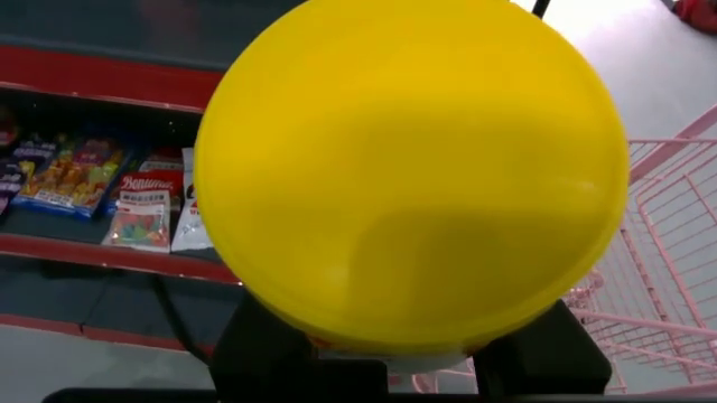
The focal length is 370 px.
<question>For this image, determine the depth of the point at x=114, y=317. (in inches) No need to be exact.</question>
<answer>39 in.</answer>
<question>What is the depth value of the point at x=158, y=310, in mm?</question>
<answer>1011 mm.</answer>
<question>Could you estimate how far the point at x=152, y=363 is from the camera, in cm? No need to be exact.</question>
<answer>101 cm.</answer>
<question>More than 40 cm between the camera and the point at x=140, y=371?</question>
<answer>Yes.</answer>
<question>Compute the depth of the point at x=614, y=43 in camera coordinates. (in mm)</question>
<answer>2391 mm.</answer>
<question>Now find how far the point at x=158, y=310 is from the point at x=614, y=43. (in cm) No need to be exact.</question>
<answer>296 cm.</answer>
